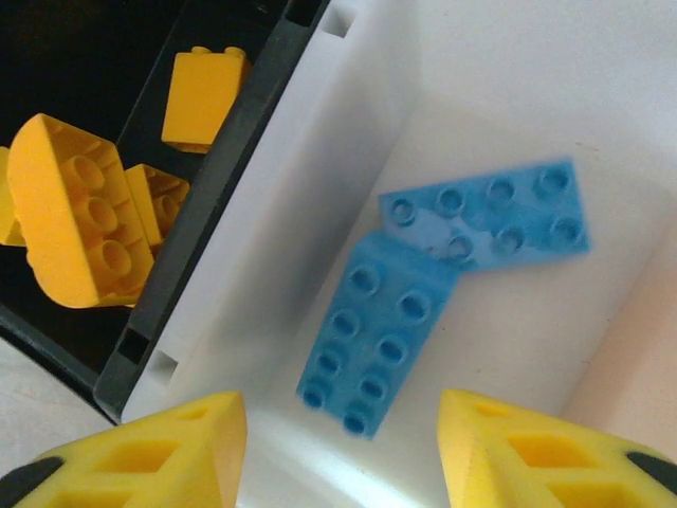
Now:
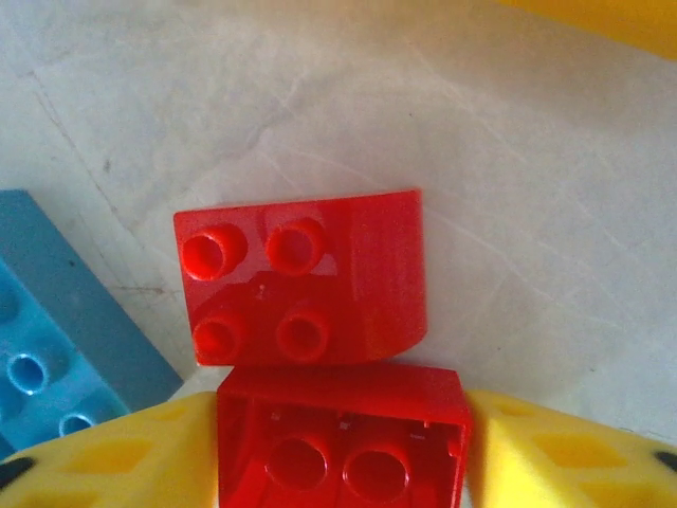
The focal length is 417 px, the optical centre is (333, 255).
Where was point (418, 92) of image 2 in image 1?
out of view
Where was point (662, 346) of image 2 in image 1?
out of view
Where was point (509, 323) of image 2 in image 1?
out of view
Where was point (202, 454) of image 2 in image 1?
on the gripper
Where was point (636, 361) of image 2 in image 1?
out of view
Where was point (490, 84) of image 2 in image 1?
out of view
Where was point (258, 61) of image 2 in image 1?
out of view
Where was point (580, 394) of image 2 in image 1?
out of view
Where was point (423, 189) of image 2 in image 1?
out of view
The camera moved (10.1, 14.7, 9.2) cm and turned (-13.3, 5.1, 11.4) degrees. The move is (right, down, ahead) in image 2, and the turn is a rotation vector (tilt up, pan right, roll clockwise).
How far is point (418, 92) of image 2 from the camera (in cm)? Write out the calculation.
Same point in image 1: out of view, so can't triangulate
Depth by eye: about 8.6 cm
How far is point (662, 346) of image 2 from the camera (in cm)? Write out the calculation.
Same point in image 1: out of view, so can't triangulate
Depth by eye: about 8.9 cm
